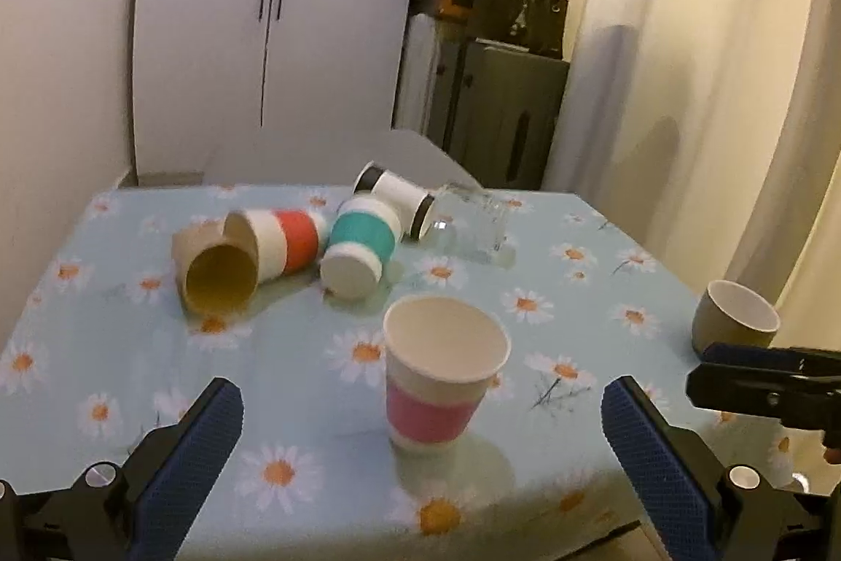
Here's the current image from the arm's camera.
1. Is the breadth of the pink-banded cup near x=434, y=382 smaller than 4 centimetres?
nope
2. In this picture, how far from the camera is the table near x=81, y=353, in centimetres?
The camera is separated from the table near x=81, y=353 by 28.5 centimetres.
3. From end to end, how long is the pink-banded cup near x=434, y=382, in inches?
The length of the pink-banded cup near x=434, y=382 is about 3.7 inches.
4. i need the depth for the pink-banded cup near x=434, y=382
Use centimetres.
In this image, the depth of the pink-banded cup near x=434, y=382 is roughly 23.2 centimetres.
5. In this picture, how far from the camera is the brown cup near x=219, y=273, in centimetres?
The range from the camera to the brown cup near x=219, y=273 is 37.7 centimetres.
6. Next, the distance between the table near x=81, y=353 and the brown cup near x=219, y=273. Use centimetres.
In the real scene, the table near x=81, y=353 and the brown cup near x=219, y=273 are separated by 14.9 centimetres, point to point.
